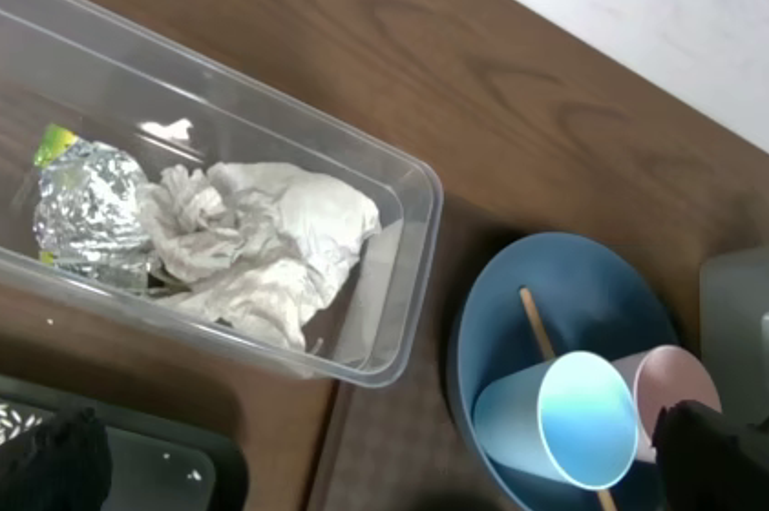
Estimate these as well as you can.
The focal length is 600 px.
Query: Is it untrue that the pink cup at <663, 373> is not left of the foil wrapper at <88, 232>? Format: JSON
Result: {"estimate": "no"}
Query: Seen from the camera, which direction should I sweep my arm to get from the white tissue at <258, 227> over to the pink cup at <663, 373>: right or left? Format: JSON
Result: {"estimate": "right"}
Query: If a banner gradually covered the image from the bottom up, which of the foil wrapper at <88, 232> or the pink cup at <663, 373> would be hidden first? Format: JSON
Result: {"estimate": "the pink cup"}
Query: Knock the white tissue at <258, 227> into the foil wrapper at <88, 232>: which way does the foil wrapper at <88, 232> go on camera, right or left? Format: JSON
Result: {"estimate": "left"}
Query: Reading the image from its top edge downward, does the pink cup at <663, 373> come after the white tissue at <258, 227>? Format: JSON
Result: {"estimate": "yes"}
